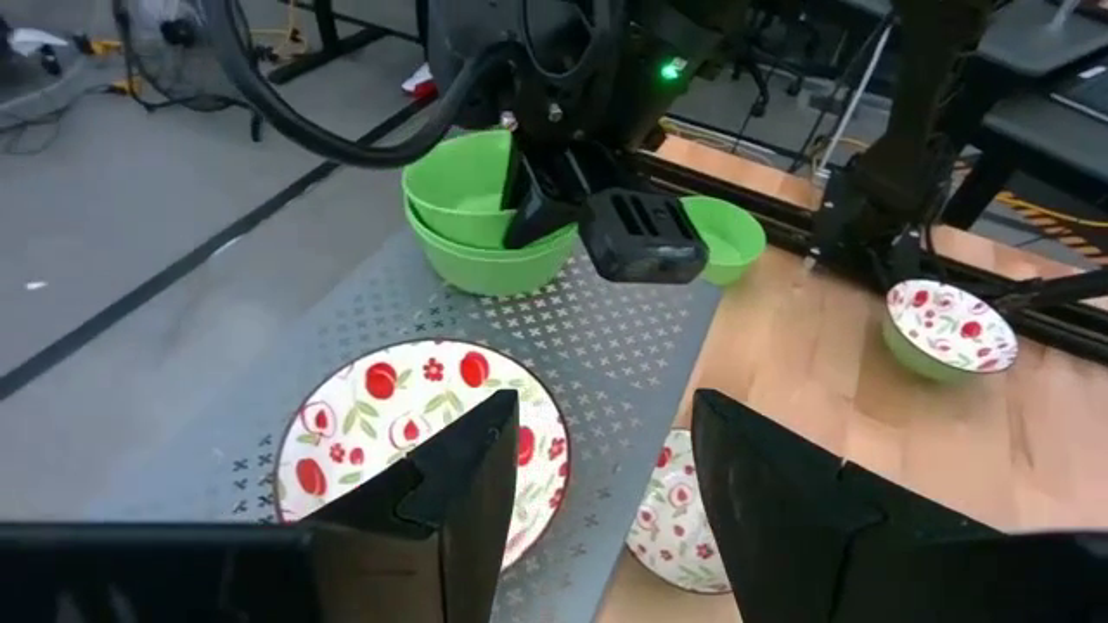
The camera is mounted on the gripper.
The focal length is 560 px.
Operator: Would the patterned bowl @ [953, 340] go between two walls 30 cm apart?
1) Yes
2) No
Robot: 1)
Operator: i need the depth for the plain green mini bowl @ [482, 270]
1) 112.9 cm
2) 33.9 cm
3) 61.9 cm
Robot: 2)
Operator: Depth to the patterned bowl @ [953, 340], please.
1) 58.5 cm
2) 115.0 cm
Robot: 1)
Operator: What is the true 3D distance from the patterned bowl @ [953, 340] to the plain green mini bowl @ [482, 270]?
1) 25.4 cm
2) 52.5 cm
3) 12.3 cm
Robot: 2)
